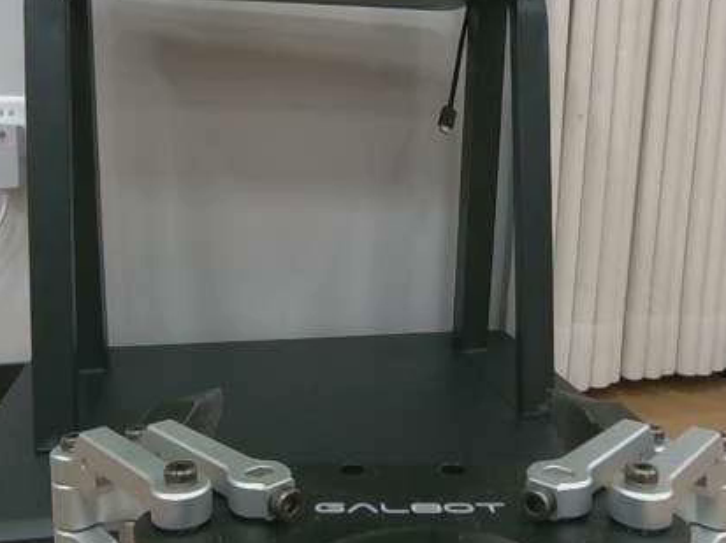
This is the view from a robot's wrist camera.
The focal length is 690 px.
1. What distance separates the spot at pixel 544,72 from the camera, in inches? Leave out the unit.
30.5
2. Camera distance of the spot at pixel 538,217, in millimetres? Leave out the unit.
782
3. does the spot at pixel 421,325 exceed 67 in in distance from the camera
No.
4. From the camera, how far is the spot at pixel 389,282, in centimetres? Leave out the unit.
109.2
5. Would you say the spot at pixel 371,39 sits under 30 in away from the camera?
No.
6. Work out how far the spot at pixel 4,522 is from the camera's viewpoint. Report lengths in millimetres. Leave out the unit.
586
